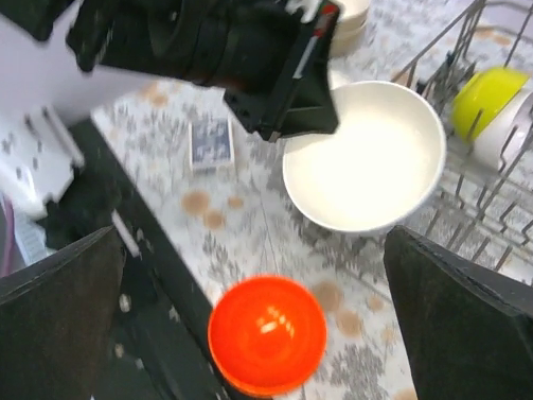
<question>Does the orange bowl at 267,331 measure over 300 millimetres across?
a. Yes
b. No</question>
<answer>b</answer>
<question>The white round bowl at 363,170 doesn't move, so does the yellow-green bowl at 495,85 have to travel farther from the camera or closer to the camera to get to it?
a. farther
b. closer</question>
<answer>b</answer>
<question>If the white round bowl at 363,170 were picked up and set down at the orange bowl at 267,331, which way would it have moved across the image: left or right?
a. right
b. left</question>
<answer>b</answer>
<question>in the image, relative to the white round bowl at 363,170, is the yellow-green bowl at 495,85 left or right?
a. left
b. right</question>
<answer>b</answer>
<question>To get the yellow-green bowl at 495,85 to the orange bowl at 267,331, which way does it have to go in the frame: down or up?
a. up
b. down</question>
<answer>b</answer>
<question>From the yellow-green bowl at 495,85, which vertical direction in the image leads to the white round bowl at 363,170? Select up or down.
a. up
b. down</question>
<answer>b</answer>
